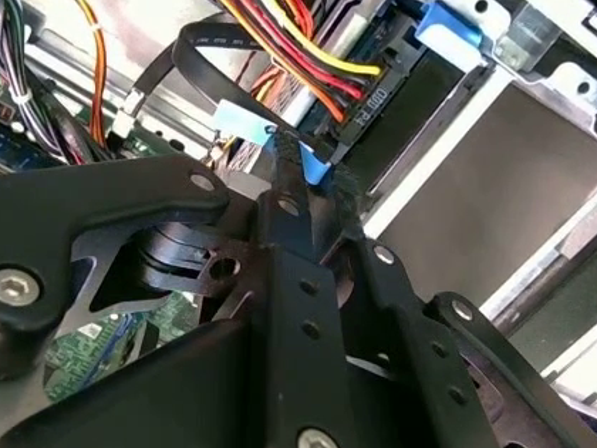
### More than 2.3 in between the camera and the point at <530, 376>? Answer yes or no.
Yes.

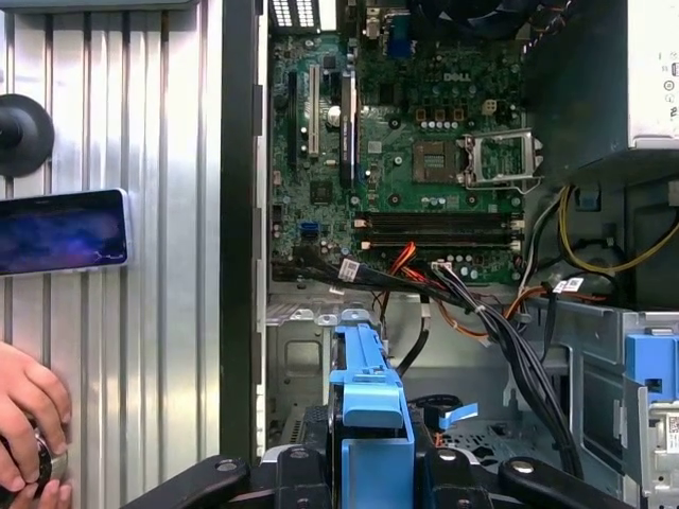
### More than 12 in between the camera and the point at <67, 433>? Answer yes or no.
Yes.

